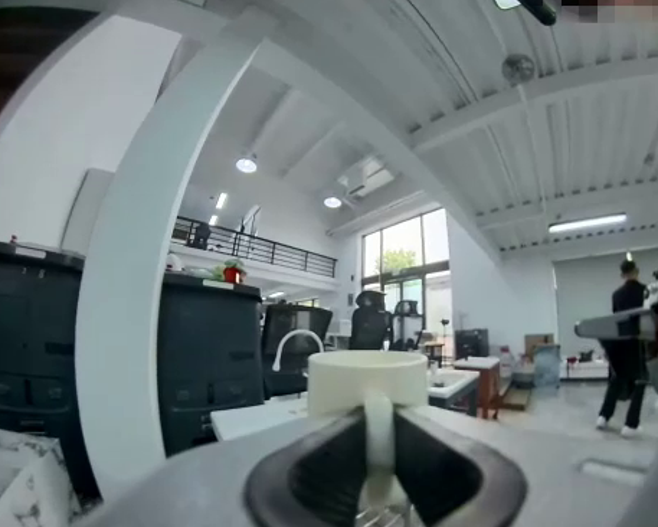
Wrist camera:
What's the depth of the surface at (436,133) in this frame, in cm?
approximately 159.2 centimeters
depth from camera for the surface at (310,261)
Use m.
approximately 7.381 meters
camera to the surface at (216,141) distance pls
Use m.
approximately 5.692 meters
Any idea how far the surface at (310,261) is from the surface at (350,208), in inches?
approximately 88.4 inches
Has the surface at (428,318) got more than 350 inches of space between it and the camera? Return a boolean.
false
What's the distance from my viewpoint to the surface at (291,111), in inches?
approximately 188.3 inches
